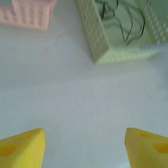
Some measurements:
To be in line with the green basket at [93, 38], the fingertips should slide 0.018m to the right.
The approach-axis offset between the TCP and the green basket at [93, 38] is 0.220m.
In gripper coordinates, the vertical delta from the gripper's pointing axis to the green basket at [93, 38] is 0.035m up.
